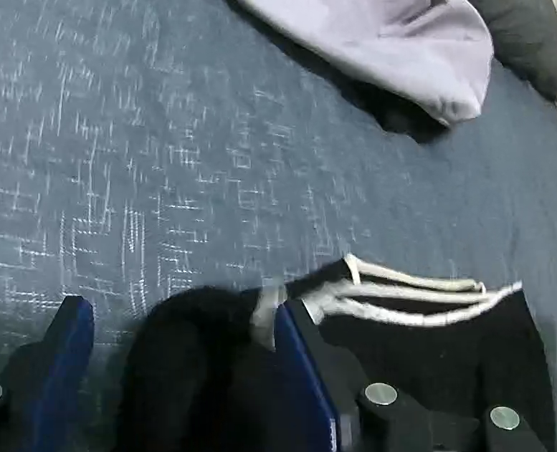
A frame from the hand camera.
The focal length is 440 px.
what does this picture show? A close view of a black cloth item with whitish cord or trim lying on blue-grey patterned fabric, with a pale cloth at the top and dark gripper parts at the bottom.
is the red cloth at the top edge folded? That cloth is pale grey, not red.
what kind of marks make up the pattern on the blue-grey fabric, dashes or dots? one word Dashes
what is distance of the point at (x=103, y=278) to the camera
Answer in millimetres. Return JSON. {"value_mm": 178}
